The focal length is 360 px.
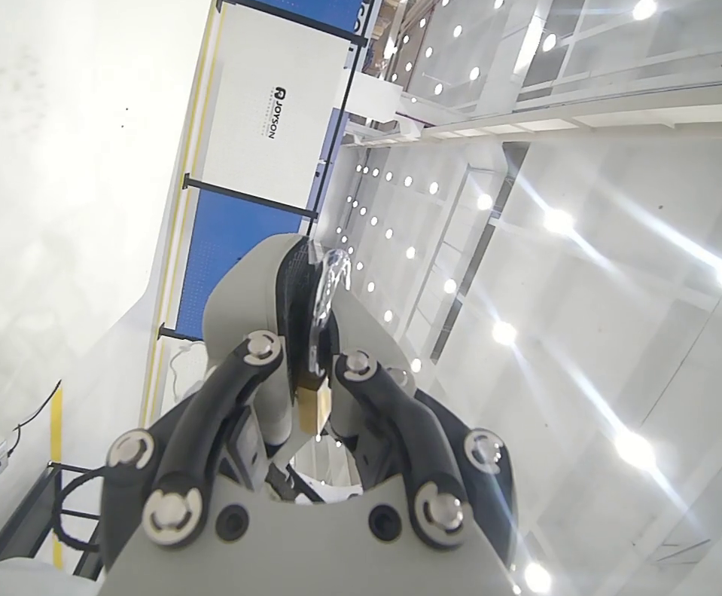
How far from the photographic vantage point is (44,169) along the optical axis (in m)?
0.247

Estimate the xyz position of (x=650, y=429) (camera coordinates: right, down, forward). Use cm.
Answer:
(287.0, 130.5, 381.1)

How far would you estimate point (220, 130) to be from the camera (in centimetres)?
296.4

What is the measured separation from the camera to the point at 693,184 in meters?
3.476

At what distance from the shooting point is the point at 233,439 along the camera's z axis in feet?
0.255

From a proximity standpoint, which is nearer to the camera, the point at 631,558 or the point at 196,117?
the point at 196,117

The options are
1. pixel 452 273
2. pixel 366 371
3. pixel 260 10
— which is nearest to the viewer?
pixel 366 371

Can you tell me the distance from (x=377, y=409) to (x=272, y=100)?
11.212 ft

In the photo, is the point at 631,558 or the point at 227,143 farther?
the point at 631,558

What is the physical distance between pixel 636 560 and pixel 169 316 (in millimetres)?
5231

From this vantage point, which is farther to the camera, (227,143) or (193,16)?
(227,143)

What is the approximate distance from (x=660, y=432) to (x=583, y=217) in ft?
7.783

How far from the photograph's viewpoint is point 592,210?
14.164ft

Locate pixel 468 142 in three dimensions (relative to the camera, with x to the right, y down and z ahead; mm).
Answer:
(1739, -2514, 5852)

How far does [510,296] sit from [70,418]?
16.414 feet

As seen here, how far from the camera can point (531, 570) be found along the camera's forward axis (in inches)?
171.90

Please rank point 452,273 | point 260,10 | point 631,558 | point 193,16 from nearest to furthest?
point 193,16 → point 260,10 → point 631,558 → point 452,273

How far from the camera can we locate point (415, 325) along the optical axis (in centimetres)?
651.0

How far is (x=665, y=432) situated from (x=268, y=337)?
4852mm

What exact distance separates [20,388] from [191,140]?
326.7 cm

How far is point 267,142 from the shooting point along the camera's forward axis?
3.058 m

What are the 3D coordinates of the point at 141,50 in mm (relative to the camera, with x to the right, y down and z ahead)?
(-240, -274, 346)

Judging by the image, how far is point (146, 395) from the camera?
3.761m
